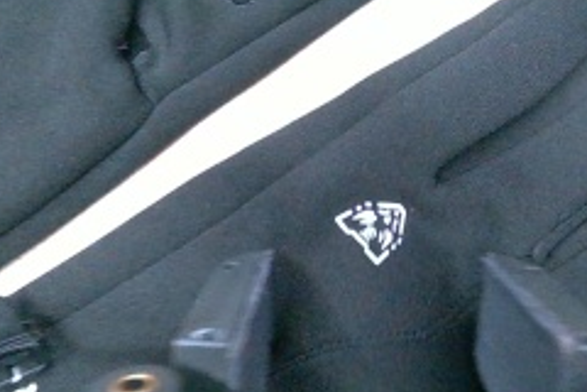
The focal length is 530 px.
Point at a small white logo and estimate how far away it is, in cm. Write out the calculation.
Position in the image: (372, 233)
Opposite edges: (356, 242), (397, 203)
Size in the image = sqrt((397 - 356)^2 + (242 - 203)^2) = 57 px
True size: about 1.0 cm
Distance = focal length * true size / size in the image = 530 * 1.0 / 57 = 9.3 cm
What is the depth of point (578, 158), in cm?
9.9
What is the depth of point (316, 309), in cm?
8.9
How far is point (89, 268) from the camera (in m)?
0.093
